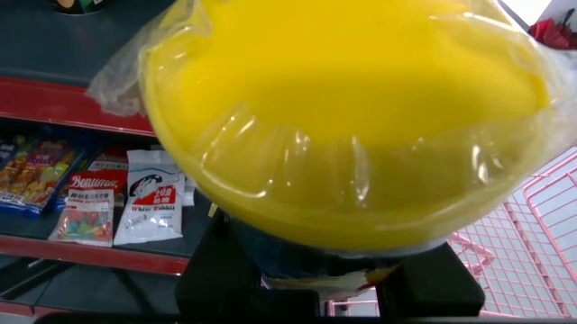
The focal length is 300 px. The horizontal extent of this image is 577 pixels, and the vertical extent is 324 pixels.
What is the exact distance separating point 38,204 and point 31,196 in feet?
0.095

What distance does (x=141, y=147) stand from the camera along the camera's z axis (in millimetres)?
761

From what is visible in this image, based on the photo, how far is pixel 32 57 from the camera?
31.1cm

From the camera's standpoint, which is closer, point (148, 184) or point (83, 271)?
point (148, 184)

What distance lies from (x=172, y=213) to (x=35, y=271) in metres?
0.640

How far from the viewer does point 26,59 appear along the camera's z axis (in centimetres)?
30.6

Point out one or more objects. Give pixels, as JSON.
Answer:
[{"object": "pink wire cart", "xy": [541, 243]}]

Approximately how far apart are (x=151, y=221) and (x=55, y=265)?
0.579m

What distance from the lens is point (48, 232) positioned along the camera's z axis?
61.4 cm

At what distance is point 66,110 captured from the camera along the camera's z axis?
295 millimetres

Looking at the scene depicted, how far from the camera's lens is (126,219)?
624 mm

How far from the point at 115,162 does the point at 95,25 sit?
0.412 meters

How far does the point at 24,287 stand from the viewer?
895mm

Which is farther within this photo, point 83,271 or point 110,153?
point 83,271

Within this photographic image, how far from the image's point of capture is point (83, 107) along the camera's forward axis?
0.293 metres

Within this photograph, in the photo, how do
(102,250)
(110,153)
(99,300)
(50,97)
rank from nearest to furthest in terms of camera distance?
1. (50,97)
2. (102,250)
3. (110,153)
4. (99,300)

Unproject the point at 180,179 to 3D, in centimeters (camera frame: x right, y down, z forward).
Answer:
(-23.9, 3.9, 67.0)

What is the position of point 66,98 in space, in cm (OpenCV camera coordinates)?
(-21.7, -6.3, 29.1)
